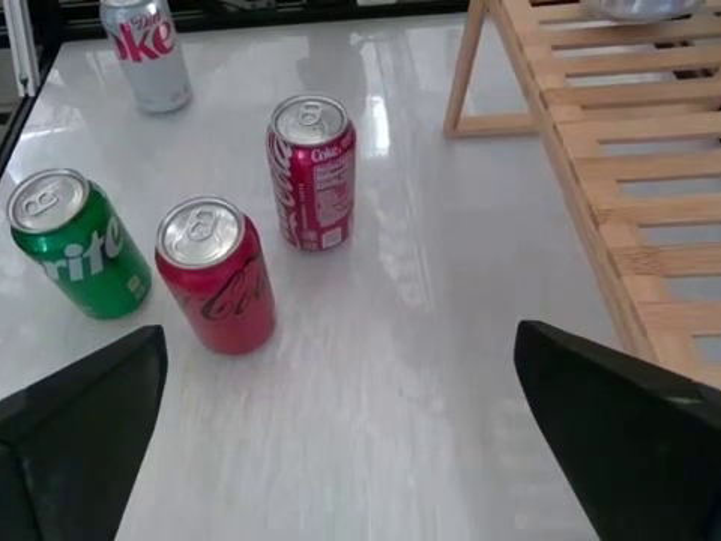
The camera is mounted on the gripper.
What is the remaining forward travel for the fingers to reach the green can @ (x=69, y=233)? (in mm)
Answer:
203 mm
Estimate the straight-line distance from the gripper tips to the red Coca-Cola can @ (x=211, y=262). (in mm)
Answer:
184 mm
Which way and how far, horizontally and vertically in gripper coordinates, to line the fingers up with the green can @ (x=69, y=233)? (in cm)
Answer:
left: 15.6 cm, down: 3.3 cm
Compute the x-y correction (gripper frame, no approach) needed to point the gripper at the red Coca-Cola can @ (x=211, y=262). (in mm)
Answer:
left: 60 mm, down: 40 mm
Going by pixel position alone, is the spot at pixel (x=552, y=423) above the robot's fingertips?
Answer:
no
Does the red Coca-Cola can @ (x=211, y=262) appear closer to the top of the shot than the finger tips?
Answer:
yes
